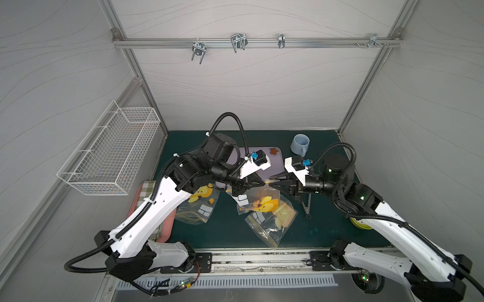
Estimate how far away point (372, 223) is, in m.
0.456
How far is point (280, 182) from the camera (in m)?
0.590
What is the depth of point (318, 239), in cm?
83.6
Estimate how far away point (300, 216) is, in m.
0.875
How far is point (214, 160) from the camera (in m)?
0.447
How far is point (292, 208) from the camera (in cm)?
88.3
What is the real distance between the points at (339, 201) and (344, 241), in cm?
30.0
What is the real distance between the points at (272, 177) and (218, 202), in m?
0.429
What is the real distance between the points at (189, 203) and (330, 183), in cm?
68.0
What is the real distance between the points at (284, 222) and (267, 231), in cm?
9.2
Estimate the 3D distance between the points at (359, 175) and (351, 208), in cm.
74.3
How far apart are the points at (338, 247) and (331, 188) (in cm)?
31.3
